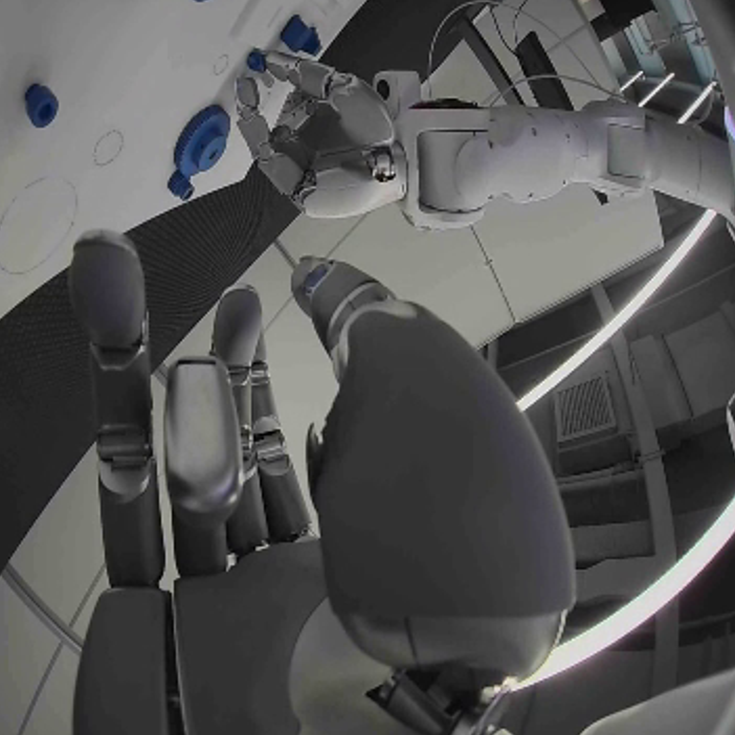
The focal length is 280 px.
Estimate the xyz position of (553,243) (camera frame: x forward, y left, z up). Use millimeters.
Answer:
(1319, -1019, 525)

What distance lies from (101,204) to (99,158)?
4.3cm

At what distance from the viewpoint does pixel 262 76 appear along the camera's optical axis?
21.2 centimetres

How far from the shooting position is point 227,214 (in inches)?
17.77

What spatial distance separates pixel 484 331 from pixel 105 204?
1555 millimetres

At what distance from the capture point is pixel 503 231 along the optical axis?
135.9 cm

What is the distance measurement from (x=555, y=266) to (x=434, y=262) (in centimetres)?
69.2

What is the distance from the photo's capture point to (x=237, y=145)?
287 mm

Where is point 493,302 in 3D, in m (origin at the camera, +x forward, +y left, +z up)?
(1.434, -0.674, 0.274)

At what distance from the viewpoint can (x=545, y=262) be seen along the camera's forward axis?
1350 mm

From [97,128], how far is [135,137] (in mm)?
40

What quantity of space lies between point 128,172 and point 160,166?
0.126 ft

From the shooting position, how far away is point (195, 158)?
0.204 metres

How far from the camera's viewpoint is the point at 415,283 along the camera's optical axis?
139.0cm

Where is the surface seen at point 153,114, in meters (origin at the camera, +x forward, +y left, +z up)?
(0.135, 0.148, 0.153)

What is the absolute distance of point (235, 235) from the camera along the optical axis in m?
0.588

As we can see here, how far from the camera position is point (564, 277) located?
4.338 feet
